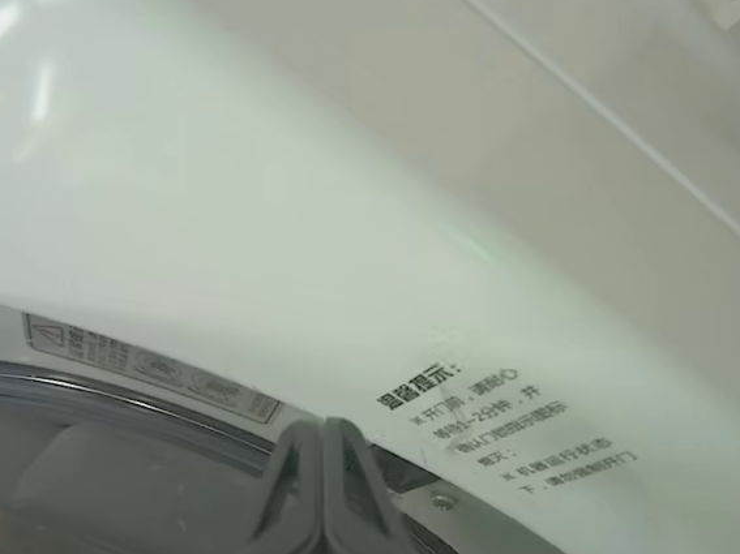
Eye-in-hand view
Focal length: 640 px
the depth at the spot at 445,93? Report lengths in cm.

11.4

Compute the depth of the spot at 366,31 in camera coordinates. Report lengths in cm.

11.1

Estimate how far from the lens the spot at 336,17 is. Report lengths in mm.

107

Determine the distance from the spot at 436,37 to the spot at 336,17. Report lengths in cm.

2.3

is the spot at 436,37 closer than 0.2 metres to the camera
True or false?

True.

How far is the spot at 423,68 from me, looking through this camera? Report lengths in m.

0.114

